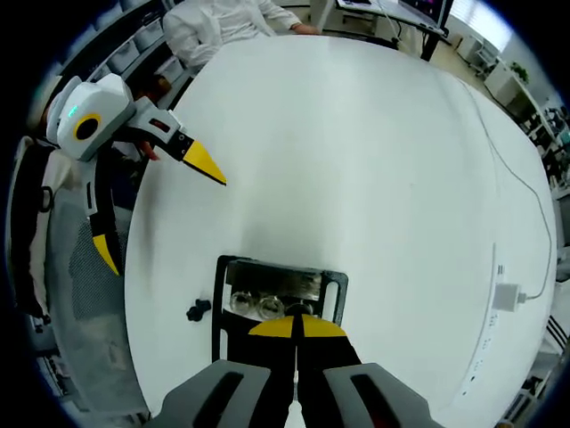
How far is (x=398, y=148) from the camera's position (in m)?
0.202

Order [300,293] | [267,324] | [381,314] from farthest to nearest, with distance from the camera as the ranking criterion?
[381,314] → [300,293] → [267,324]

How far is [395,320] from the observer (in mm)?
169

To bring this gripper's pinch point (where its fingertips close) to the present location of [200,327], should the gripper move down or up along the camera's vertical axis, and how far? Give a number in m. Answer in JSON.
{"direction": "down", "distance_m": 0.058}

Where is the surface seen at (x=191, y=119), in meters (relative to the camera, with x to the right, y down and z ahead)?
(-0.167, -0.173, 0.237)

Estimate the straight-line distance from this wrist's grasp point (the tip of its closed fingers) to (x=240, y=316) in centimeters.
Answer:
5.1

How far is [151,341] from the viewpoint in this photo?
0.180 m

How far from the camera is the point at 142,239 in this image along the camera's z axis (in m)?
0.207

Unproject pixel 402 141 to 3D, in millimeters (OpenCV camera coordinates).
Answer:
(142, -114, 203)

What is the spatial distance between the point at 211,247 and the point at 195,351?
0.140 meters

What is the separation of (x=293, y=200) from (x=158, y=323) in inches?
9.77

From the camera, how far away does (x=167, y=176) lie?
0.220 meters

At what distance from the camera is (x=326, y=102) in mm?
221

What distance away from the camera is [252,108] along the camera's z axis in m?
0.228

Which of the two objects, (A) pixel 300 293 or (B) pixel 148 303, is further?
(B) pixel 148 303

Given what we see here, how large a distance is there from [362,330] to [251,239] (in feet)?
0.507

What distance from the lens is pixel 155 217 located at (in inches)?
8.30

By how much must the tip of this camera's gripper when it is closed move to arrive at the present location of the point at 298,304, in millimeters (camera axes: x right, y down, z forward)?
(-1, -4, 8)

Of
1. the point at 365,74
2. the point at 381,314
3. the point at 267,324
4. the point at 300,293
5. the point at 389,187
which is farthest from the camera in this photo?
the point at 365,74

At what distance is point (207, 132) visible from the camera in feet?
0.745

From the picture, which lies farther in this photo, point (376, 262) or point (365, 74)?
point (365, 74)

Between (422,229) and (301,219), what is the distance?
5.58 inches

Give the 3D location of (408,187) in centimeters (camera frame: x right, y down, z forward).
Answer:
(13.4, -4.7, 19.2)

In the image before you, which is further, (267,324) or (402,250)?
(402,250)

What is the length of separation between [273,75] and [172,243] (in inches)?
11.95

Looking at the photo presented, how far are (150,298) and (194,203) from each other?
149mm

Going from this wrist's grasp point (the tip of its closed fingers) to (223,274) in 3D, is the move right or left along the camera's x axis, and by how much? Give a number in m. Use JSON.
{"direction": "left", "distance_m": 0.079}
